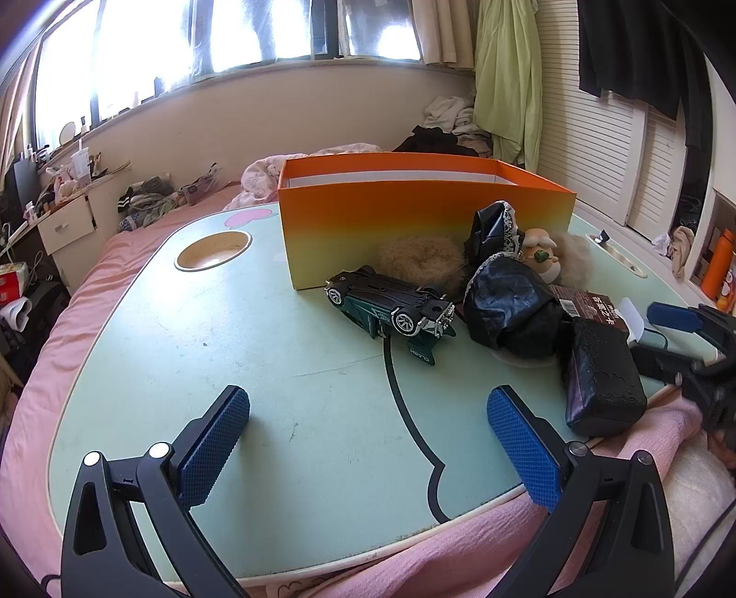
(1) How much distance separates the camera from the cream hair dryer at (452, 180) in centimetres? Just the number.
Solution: can't see any cream hair dryer
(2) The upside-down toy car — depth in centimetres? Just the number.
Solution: 13.0
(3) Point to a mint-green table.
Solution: (184, 350)
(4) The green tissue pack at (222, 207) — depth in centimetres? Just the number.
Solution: green tissue pack not found
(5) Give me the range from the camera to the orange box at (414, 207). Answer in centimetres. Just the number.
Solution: 16.0
